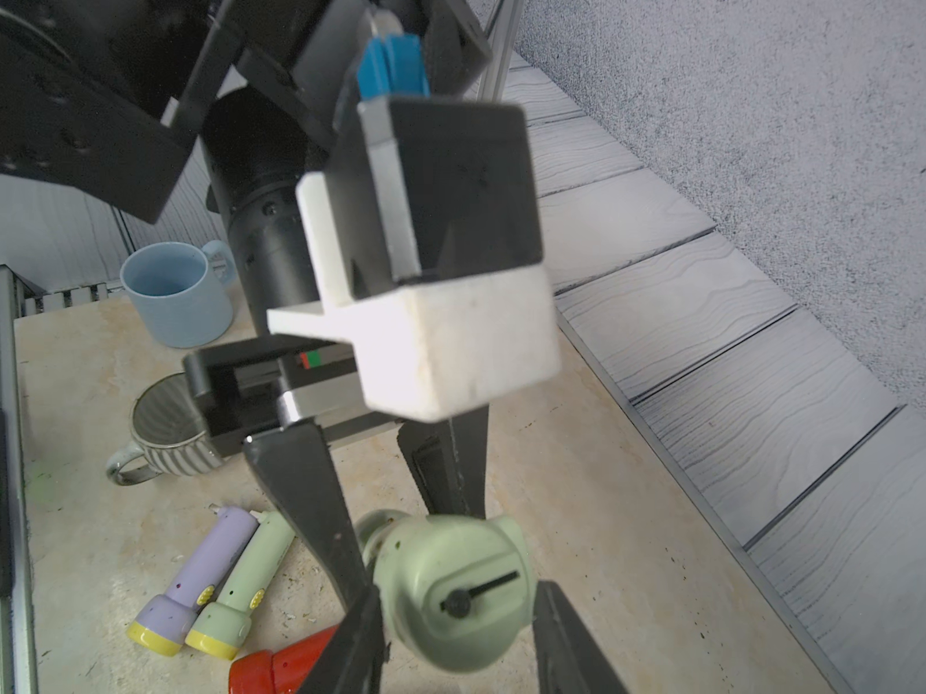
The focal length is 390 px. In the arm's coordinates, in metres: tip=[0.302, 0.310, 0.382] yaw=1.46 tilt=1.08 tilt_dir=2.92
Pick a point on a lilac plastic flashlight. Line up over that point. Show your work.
Lilac plastic flashlight: at (159, 627)
Going straight down, the gripper lands at: (461, 595)
Offset right in the picture ≈ -0.202 m
Offset up in the picture ≈ 0.008 m (measured in the arm's xy plane; from this camera angle, the point appears below the landing spot)
Picture right, in the arm's axes = (cos(yaw), sin(yaw)) = (cos(1.46), sin(1.46)) = (0.111, 0.994)
Picture up, in the arm's axes = (-sin(yaw), cos(yaw)) = (-0.994, 0.111)
Move = offset right · picture right + offset up · picture up = -0.202 · (0.111, 0.994) + 0.008 · (-0.994, 0.111) = (-0.030, -0.200) m
Goal = tip + move = (0.302, 0.310) + (-0.030, -0.200) = (0.272, 0.110) m
Distance to move = √((-0.030)² + (-0.200)²) = 0.202 m
Lined up already (within 0.02 m)? 0.202 ≥ 0.02, so no
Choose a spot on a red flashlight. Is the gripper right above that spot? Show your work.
Red flashlight: at (267, 663)
Going straight down, the gripper lands at: (461, 595)
Offset right in the picture ≈ -0.107 m
Offset up in the picture ≈ -0.016 m
Picture right, in the arm's axes = (cos(yaw), sin(yaw)) = (cos(1.46), sin(1.46)) = (0.111, 0.994)
Picture up, in the arm's axes = (-sin(yaw), cos(yaw)) = (-0.994, 0.111)
Move = offset right · picture right + offset up · picture up = -0.107 · (0.111, 0.994) + (-0.016) · (-0.994, 0.111) = (0.004, -0.108) m
Goal = tip + move = (0.302, 0.310) + (0.004, -0.108) = (0.306, 0.202) m
Distance to move = √(0.004² + (-0.108)²) = 0.108 m
Lined up (within 0.02 m)? 0.108 ≥ 0.02, so no
